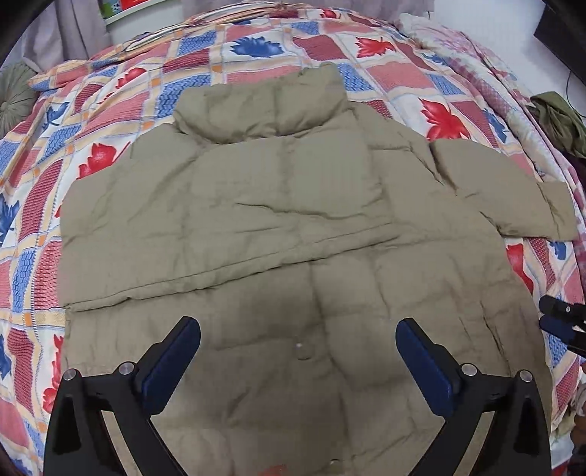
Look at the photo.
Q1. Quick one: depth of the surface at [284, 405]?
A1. ~13.8 centimetres.

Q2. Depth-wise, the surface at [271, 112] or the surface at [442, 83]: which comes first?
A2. The surface at [271, 112].

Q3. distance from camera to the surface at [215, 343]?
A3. ~16.2 centimetres.

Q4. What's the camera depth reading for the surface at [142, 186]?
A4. ~21.3 centimetres.

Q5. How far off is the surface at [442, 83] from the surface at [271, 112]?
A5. ~48.1 centimetres.

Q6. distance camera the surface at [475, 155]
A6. ~26.3 centimetres.

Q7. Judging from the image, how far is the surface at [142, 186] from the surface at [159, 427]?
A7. ~23.4 centimetres.

